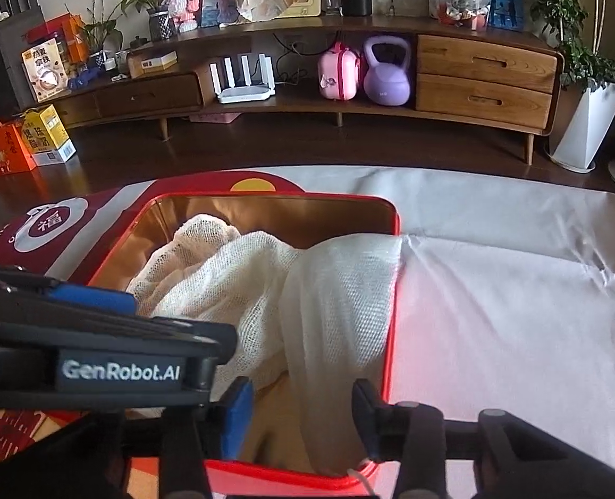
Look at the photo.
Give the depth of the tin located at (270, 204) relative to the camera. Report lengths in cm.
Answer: Depth: 27.8 cm.
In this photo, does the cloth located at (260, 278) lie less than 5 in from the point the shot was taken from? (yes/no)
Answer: No.
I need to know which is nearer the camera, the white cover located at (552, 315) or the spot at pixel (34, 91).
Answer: The white cover located at (552, 315), I think.
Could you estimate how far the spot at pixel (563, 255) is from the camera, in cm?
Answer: Roughly 28.7 cm from the viewpoint.
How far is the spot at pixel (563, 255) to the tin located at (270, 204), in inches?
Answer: It's about 9.7 in.
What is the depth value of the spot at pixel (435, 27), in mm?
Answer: I'd estimate 1183 mm.
